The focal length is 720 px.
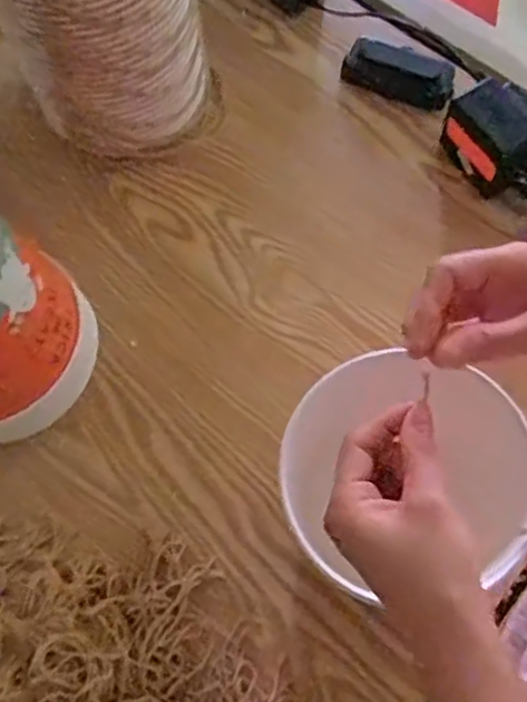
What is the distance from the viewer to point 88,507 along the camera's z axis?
57.8 cm

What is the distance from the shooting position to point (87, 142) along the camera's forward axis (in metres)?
0.692

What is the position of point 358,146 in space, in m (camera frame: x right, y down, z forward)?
(0.092, -0.199, 0.701)

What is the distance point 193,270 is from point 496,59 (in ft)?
1.231

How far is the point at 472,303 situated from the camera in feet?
1.215

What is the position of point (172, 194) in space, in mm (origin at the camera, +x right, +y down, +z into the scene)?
(-85, -147, 679)

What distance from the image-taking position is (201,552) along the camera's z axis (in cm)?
56.4

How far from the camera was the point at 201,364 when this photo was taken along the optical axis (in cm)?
62.4

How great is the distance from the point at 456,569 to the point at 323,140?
48.4 cm

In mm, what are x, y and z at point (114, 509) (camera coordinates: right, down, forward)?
(-118, 126, 577)

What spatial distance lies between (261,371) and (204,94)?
295 mm

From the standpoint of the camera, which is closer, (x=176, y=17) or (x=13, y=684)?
(x=13, y=684)

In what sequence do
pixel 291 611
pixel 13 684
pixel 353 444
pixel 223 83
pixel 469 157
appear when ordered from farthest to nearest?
pixel 223 83 > pixel 469 157 > pixel 291 611 > pixel 13 684 > pixel 353 444

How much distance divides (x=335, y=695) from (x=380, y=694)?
3.3cm

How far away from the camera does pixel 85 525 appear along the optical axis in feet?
1.869

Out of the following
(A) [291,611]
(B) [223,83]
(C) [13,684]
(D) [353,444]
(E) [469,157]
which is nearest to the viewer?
(D) [353,444]

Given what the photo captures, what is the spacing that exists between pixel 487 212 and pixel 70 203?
382 millimetres

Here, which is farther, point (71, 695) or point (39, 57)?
point (39, 57)

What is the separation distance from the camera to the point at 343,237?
2.182 ft

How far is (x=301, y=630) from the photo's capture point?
551 millimetres

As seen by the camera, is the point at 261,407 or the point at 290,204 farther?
the point at 290,204

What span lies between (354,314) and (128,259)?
210 millimetres

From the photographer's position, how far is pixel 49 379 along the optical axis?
552mm
